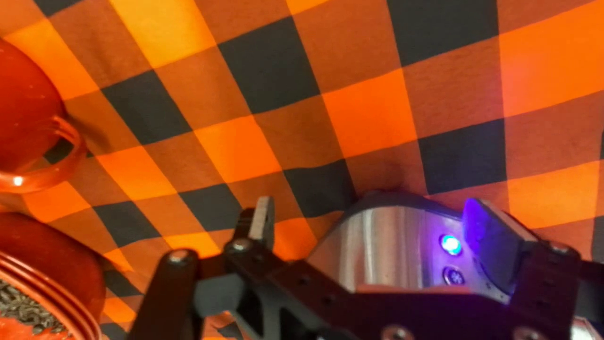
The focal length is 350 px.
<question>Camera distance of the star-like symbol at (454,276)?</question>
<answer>5.7 inches</answer>
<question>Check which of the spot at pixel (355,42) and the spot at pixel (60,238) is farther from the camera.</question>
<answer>The spot at pixel (60,238)</answer>
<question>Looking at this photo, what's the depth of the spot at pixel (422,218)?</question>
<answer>6.6 inches</answer>
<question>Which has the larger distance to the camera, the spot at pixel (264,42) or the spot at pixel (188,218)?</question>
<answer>The spot at pixel (188,218)</answer>
